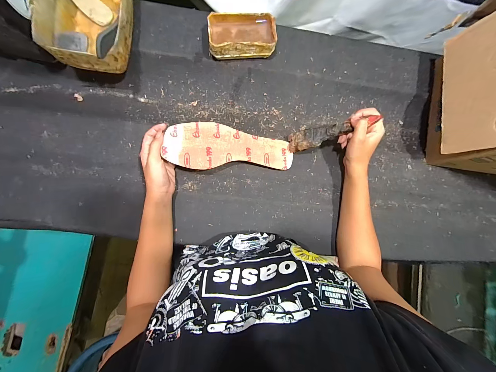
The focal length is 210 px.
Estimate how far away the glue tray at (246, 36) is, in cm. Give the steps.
Edges: (208, 36), (277, 36)
Real size ≈ 13.5 cm
Apparent size = 277 − 208 = 69 px
Distance from the camera = focal length × real size ÷ apparent size = 210 × 13.5 ÷ 69 = 41.1 cm
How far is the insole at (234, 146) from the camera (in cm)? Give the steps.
Edges: (160, 153), (293, 154)
Real size ≈ 24.9 cm
Apparent size = √((293 − 160)² + (154 − 153)²) = 133 px
Distance from the camera = focal length × real size ÷ apparent size = 210 × 24.9 ÷ 133 = 39.3 cm
